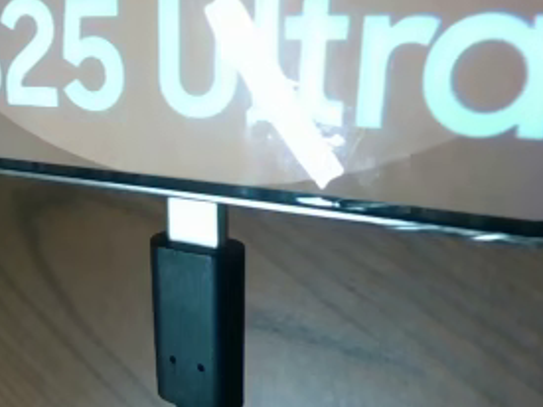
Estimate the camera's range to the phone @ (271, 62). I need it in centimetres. 6.4 centimetres
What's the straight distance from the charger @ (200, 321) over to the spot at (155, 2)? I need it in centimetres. 3.8 centimetres
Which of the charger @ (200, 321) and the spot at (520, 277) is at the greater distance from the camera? The spot at (520, 277)
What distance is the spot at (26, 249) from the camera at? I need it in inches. 13.2 inches
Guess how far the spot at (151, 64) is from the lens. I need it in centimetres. 6.8 centimetres
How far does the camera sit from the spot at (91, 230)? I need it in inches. 12.7 inches
